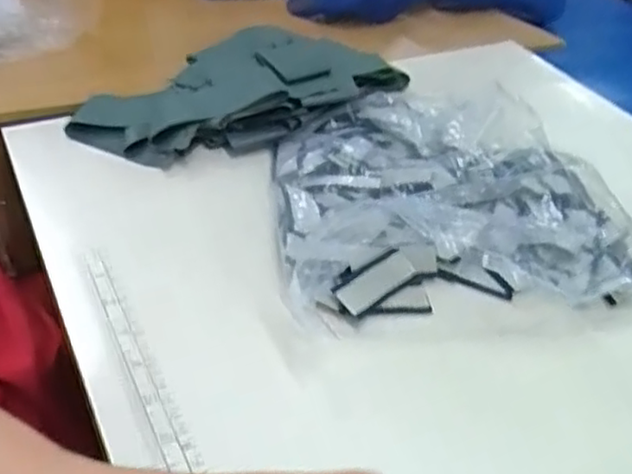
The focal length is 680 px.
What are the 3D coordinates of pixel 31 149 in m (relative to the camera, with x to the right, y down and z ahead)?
(-0.222, -0.069, 0.527)

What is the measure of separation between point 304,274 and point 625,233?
21.4cm

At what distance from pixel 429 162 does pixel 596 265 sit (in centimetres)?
13.7

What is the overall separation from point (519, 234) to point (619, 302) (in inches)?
2.92

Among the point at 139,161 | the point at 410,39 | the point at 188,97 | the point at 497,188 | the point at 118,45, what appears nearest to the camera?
the point at 497,188

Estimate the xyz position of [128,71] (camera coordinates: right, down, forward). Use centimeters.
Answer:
(-19.3, -17.0, 69.4)

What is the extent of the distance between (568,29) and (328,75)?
49.8cm

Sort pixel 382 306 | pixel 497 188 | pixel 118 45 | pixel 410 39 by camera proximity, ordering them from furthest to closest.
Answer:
1. pixel 410 39
2. pixel 118 45
3. pixel 497 188
4. pixel 382 306

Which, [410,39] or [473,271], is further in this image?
[410,39]

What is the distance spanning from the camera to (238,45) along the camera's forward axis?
24.67 inches

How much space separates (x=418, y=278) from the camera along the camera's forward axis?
0.435 metres

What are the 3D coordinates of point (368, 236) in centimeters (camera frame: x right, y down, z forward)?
(3.4, 0.0, 43.9)

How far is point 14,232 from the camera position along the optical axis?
0.590 m

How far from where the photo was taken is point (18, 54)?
640 mm

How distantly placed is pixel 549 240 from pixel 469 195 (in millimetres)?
60

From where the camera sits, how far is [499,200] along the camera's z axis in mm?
462

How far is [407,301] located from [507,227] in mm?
91

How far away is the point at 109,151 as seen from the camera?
53.0 centimetres

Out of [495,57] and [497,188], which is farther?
[495,57]

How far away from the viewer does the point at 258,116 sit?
0.538 metres

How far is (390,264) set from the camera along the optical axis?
43.1 cm

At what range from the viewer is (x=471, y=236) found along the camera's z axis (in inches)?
17.75

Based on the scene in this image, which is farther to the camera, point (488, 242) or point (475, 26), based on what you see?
point (475, 26)
